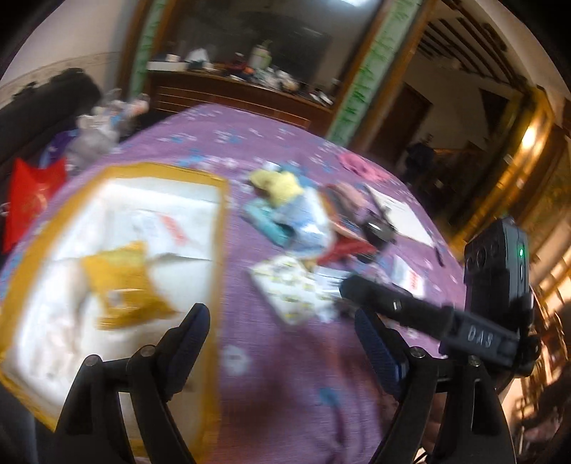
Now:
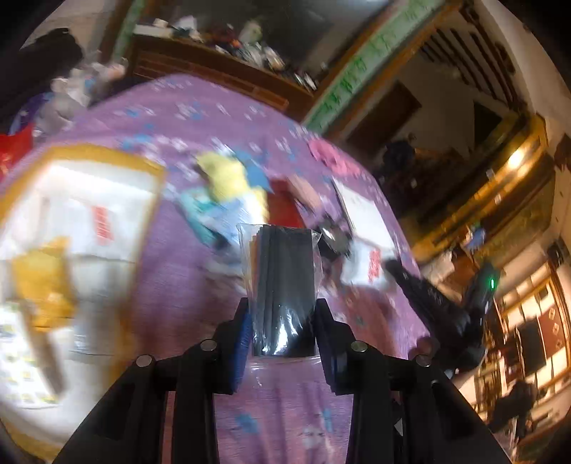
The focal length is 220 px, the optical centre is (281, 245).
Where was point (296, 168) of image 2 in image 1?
[333, 178]
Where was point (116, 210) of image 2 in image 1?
[183, 218]
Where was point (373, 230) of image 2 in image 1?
[410, 227]
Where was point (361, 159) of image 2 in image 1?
[386, 166]
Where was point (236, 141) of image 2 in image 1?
[276, 158]
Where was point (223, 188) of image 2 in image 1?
[283, 196]
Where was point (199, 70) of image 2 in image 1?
[219, 99]
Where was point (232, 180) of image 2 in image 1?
[289, 188]
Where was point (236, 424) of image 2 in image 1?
[318, 399]
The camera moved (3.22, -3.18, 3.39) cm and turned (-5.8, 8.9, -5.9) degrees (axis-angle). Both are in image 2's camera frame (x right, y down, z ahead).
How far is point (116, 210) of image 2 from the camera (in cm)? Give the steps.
Match in image 1: (183, 218)
Lens distortion: too large to triangulate
Estimated depth: about 18.9 cm
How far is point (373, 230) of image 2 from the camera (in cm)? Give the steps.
Match in image 1: (410, 227)
Lens distortion: too large to triangulate
Estimated depth: about 49.6 cm
